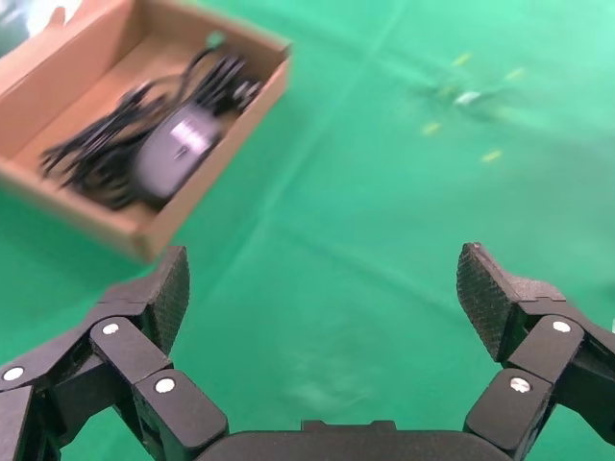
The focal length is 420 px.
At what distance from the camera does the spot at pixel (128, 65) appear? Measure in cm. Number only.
45.8
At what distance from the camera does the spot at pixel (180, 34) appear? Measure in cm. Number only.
46.6
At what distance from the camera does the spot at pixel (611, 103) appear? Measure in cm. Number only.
49.0
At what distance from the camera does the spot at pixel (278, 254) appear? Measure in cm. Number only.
36.4
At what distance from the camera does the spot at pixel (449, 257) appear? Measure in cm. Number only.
37.5
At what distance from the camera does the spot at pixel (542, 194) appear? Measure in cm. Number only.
41.9
